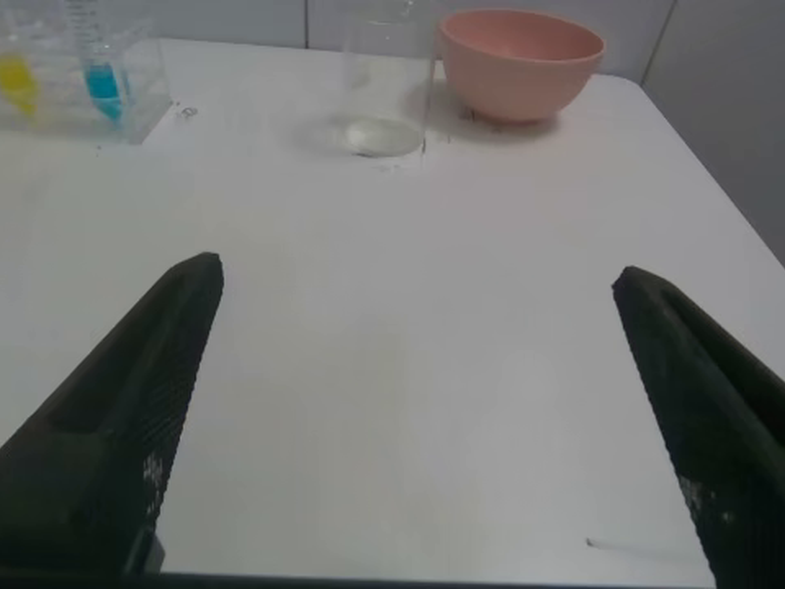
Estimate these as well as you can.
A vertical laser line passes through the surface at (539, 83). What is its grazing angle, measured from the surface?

19 degrees

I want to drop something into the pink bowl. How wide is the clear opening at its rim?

14.3cm

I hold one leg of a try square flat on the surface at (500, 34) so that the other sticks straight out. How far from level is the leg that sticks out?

29 degrees

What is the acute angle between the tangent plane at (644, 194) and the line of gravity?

90 degrees

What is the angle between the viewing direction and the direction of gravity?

48 degrees

